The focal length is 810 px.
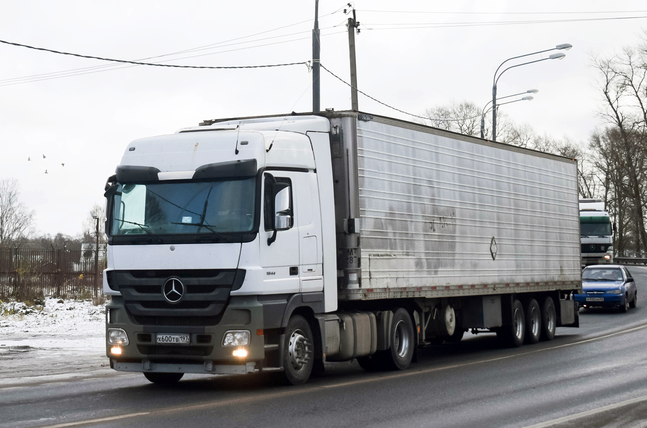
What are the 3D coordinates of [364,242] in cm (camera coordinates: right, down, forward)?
(60, 41, 1177)

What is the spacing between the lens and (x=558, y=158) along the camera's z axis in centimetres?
1909

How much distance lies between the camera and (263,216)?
980 centimetres

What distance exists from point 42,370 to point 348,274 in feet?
16.7

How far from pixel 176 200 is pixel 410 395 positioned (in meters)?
3.71

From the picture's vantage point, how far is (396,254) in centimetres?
1257

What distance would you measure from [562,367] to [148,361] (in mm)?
6586

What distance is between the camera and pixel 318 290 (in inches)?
429

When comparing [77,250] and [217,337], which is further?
[77,250]

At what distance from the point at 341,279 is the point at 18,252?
1529cm

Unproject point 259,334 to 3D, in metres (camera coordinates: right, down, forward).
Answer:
(-0.77, 1.43, 9.67)

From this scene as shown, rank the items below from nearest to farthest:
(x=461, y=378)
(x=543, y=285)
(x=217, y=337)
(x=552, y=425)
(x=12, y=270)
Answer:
1. (x=552, y=425)
2. (x=217, y=337)
3. (x=461, y=378)
4. (x=543, y=285)
5. (x=12, y=270)

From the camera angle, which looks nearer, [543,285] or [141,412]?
[141,412]

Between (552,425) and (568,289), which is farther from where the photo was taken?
(568,289)

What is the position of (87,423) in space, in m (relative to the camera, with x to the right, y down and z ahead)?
(-2.21, 1.97, 7.62)

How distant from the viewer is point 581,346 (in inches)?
645

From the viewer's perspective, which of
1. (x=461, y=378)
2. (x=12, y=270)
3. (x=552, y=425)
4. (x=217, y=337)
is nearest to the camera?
(x=552, y=425)

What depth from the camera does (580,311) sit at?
28375 mm

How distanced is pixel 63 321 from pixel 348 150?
12.5 meters

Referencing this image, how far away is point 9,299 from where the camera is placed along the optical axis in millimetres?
23312

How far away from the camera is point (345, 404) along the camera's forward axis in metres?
9.03

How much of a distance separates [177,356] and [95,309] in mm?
14599

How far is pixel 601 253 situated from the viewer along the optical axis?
41094 mm
